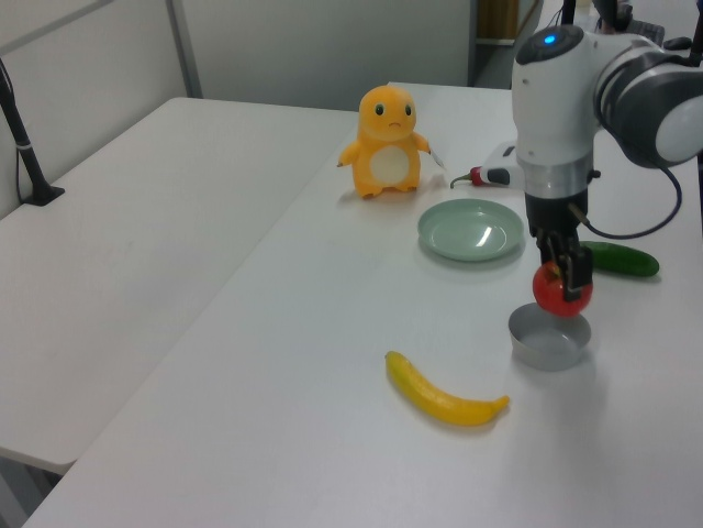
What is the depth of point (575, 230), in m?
0.83
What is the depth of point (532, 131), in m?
0.74
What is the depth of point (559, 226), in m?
0.82
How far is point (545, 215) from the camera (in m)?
0.82
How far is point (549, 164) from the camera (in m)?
0.76
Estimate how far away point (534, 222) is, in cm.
84.3
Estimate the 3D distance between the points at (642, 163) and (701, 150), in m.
0.06
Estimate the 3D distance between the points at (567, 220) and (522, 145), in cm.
11.5
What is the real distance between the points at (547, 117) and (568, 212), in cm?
14.1
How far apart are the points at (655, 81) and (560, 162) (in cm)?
13.3
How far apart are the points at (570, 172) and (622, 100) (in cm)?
10.5
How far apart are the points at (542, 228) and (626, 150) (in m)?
0.16
